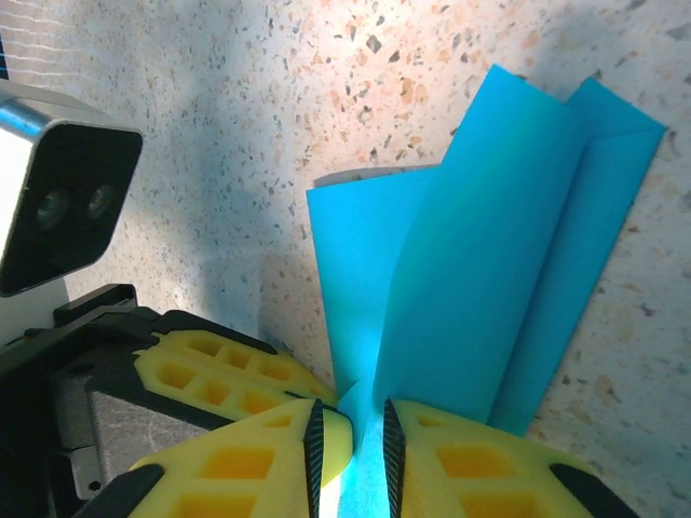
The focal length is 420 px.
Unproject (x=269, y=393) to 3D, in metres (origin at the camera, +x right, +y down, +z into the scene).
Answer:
(-0.022, 0.036, 0.118)

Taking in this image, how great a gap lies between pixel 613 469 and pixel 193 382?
0.10 m

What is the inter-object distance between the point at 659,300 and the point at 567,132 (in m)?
0.03

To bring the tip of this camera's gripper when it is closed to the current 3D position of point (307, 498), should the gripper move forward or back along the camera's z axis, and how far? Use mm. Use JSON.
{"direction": "back", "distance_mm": 24}

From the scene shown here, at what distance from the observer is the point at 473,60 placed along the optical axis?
82mm

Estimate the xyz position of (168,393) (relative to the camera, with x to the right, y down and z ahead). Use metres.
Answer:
(-0.044, 0.032, 0.105)

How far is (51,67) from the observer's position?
1.138ft

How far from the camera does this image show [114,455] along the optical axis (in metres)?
0.10

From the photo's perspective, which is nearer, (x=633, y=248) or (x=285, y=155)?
(x=633, y=248)

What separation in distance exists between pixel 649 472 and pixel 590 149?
0.183ft

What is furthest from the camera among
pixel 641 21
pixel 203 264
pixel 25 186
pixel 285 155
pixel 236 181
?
pixel 203 264

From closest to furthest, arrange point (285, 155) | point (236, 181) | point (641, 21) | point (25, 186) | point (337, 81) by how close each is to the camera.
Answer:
point (641, 21)
point (25, 186)
point (337, 81)
point (285, 155)
point (236, 181)

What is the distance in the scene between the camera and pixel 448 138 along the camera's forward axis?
3.51 inches

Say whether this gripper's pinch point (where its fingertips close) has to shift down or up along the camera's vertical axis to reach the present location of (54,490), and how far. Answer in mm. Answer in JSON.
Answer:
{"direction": "down", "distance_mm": 25}

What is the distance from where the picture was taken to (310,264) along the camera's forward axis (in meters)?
0.13

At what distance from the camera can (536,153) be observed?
0.07 metres

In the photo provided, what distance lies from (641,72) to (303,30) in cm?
8.5

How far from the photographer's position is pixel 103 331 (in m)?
0.12

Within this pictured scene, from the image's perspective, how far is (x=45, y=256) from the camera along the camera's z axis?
104 mm

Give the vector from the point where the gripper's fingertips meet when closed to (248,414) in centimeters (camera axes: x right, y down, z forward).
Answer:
(-2.7, 0.4, 1.6)

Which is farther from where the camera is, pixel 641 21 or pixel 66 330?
pixel 66 330

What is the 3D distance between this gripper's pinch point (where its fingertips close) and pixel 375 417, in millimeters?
18

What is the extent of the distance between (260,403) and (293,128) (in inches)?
3.15

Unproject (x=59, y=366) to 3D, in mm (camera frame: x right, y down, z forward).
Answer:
(-76, 27, 111)

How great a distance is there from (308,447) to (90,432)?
6.6cm

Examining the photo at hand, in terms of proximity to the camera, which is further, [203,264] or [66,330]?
[203,264]

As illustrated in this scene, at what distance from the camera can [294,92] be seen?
4.88 inches
